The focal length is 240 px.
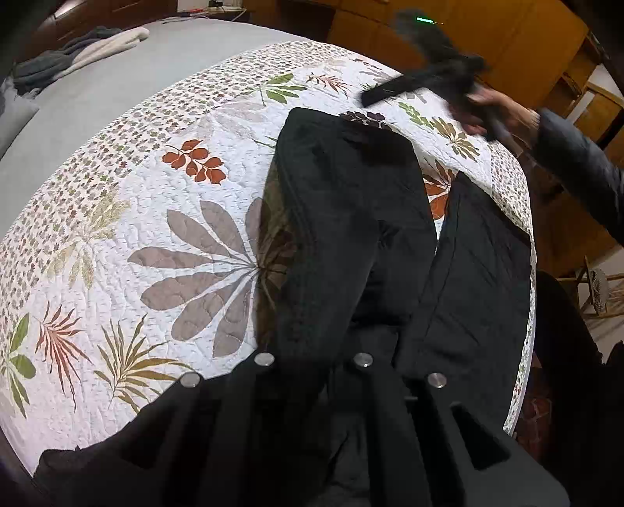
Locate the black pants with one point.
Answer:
[351, 218]

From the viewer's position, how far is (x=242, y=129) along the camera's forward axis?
0.971 feet

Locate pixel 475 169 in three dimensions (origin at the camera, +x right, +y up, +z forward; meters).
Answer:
(0.337, 0.185, 0.394)

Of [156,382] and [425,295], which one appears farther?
[425,295]

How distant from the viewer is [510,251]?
0.961ft

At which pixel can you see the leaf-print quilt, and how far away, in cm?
(176, 250), 20.9 cm

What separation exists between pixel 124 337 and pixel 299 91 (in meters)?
0.458

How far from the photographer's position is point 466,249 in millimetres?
264

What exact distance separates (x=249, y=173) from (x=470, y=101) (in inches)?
11.52

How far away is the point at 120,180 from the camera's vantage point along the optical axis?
0.225m

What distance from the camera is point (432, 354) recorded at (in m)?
0.188

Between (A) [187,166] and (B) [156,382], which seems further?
(A) [187,166]

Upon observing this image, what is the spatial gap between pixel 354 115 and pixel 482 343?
1.292 ft

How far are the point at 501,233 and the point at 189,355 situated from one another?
0.449 meters

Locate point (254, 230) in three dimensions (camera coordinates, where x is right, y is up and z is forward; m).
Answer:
(-0.060, 0.027, 0.233)

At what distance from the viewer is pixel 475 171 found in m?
0.389

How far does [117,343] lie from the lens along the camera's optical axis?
0.501 feet

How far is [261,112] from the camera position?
0.318 meters

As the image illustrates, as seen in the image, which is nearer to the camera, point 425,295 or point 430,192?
point 425,295
